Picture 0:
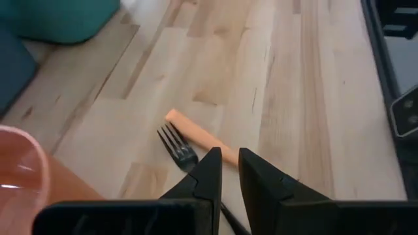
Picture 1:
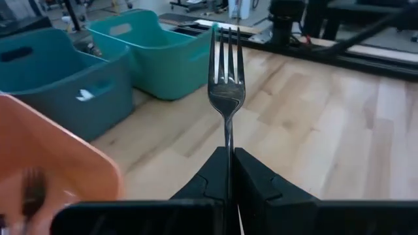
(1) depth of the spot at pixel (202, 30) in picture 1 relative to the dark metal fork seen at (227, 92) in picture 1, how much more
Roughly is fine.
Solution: 24 inches
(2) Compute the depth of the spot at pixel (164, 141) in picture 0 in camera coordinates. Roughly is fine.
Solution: 10 inches
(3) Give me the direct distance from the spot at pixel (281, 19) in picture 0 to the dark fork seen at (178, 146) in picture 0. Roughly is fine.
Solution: 11 inches
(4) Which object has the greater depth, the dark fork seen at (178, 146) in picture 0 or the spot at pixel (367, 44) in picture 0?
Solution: the spot at pixel (367, 44) in picture 0
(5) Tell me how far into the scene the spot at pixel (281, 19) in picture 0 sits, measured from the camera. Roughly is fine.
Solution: 14 inches
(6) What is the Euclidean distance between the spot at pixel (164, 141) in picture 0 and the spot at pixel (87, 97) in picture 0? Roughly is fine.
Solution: 5 inches
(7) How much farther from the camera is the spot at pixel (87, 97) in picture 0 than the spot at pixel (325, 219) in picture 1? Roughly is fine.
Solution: 10 inches
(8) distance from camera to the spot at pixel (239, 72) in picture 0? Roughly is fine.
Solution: 12 inches
